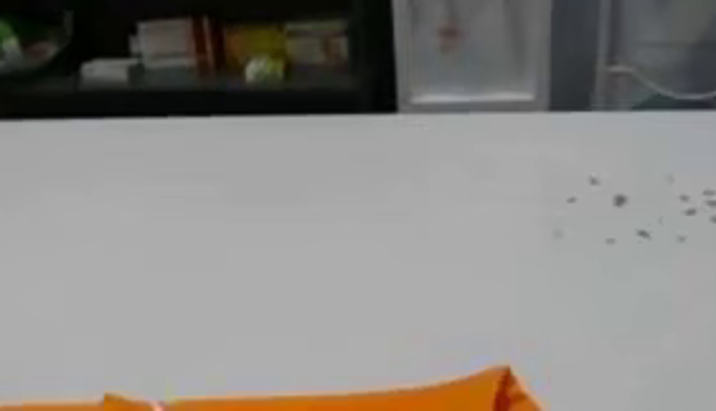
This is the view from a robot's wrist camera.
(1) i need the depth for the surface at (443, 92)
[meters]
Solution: 1.69 meters
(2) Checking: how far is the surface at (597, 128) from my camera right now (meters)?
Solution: 0.62 meters
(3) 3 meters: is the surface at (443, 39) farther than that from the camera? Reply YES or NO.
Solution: NO
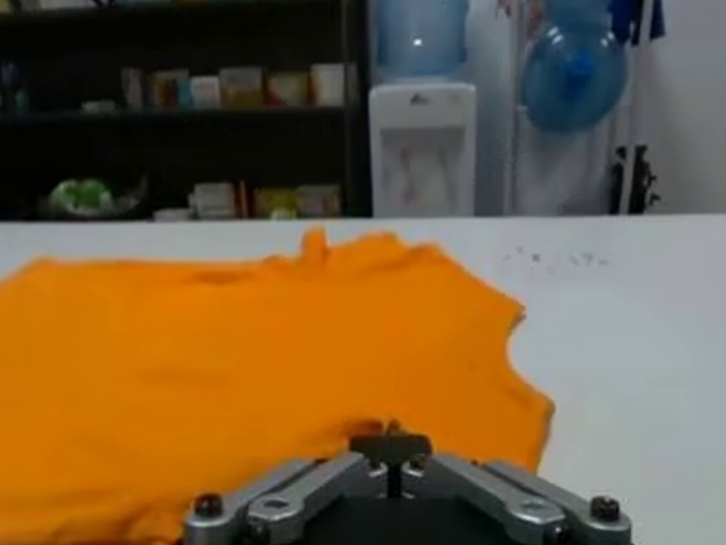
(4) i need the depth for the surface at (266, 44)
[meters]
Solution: 2.05 meters
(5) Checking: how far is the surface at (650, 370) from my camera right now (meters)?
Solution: 0.44 meters
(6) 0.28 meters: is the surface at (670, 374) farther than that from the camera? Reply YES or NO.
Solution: YES
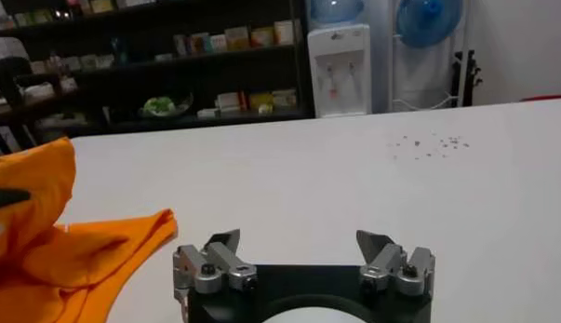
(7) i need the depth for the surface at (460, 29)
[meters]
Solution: 1.57 meters
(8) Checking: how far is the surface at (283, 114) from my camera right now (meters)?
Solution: 1.78 meters
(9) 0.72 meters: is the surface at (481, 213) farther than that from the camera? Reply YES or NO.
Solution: NO
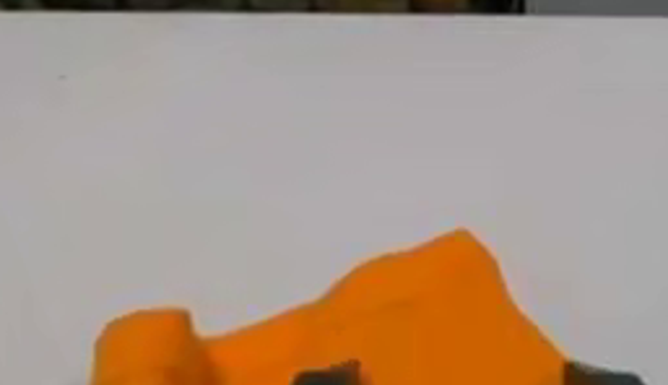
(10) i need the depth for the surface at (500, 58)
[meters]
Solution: 0.36 meters
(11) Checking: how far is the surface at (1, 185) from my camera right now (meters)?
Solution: 0.35 meters
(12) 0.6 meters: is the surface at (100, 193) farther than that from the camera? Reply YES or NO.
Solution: NO
